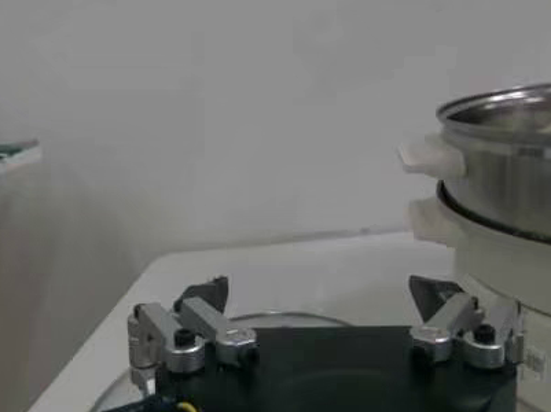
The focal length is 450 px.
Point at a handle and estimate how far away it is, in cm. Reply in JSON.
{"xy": [432, 157], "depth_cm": 35.3}
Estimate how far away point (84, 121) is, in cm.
71.3
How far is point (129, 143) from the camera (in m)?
0.72
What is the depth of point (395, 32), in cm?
63.7
